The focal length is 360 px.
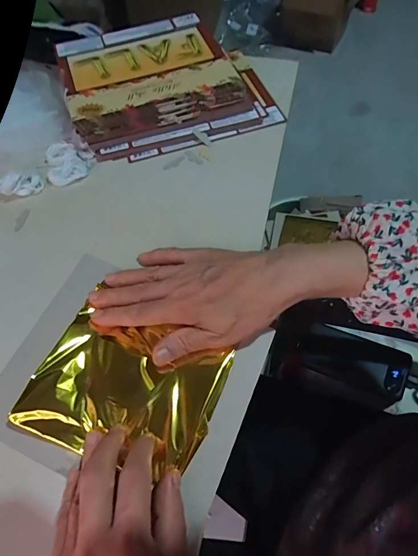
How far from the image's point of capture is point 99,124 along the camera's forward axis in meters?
0.392

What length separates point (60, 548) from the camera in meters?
0.217

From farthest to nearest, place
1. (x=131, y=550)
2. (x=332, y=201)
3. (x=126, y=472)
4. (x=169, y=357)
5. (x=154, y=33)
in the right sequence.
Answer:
(x=332, y=201) > (x=154, y=33) > (x=169, y=357) > (x=126, y=472) > (x=131, y=550)

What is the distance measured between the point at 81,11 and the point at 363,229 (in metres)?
1.323

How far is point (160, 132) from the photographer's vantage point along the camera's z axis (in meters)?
0.410

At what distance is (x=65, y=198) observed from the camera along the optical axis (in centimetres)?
38.2

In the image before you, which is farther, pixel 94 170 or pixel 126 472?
pixel 94 170

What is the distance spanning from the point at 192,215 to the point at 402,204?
20.0cm

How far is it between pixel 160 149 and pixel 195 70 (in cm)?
10.1

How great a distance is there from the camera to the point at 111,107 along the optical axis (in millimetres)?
399

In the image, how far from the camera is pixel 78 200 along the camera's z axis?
1.256 feet

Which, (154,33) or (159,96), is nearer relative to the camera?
(159,96)

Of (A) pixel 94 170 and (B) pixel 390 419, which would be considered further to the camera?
(B) pixel 390 419

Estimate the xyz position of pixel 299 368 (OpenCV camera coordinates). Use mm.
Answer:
(148, 147, 596)

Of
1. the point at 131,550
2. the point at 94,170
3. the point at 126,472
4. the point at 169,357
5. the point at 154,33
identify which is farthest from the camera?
the point at 154,33

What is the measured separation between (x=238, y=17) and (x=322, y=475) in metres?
1.957

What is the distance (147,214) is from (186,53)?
0.212 meters

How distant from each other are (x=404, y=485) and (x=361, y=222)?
0.693ft

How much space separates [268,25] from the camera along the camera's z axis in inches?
67.42

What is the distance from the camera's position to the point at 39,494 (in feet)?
0.839

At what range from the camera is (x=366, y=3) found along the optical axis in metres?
1.847

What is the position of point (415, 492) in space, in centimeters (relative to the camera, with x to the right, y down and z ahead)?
(15.5, 16.1, 27.3)

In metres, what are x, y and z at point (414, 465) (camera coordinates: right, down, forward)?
(0.171, 0.157, 0.303)
